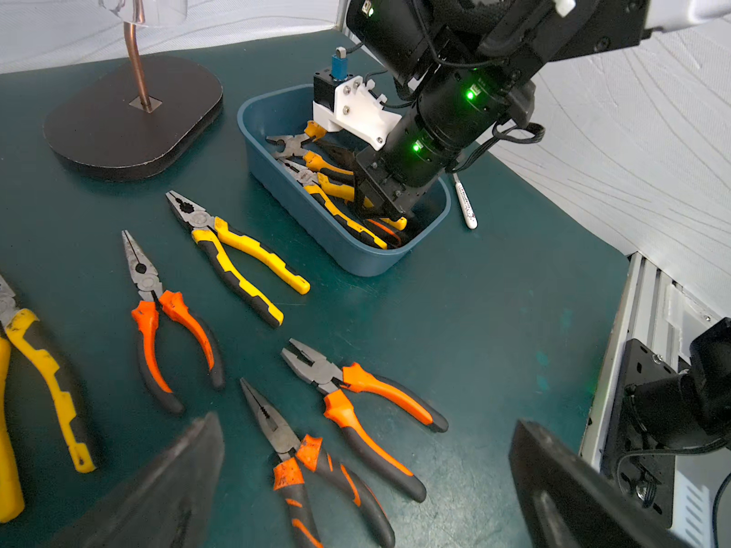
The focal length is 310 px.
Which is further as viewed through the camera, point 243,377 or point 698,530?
point 698,530

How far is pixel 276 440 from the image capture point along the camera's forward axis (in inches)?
9.43

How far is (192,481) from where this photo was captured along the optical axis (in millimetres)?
85

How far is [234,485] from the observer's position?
0.23m

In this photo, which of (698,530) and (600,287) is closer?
(698,530)

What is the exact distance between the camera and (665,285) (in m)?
0.52

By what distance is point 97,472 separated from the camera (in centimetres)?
21.0

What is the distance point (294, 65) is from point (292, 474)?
1.878ft

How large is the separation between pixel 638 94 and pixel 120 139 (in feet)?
2.25

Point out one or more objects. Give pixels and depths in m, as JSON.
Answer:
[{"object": "pliers", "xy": [250, 246], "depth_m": 0.312}, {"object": "storage box", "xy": [342, 245], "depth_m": 0.309}]

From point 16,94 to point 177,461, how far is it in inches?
19.13

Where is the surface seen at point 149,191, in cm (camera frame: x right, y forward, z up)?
(-23.0, 32.6, 8.3)

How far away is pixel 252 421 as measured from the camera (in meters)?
0.25

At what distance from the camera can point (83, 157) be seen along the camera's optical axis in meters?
0.30

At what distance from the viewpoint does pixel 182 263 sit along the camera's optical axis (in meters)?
0.30

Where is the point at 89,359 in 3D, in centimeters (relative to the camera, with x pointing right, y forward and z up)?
(-21.2, 23.9, -6.2)

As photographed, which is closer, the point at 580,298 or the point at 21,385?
the point at 21,385

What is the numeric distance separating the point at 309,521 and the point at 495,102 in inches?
11.77
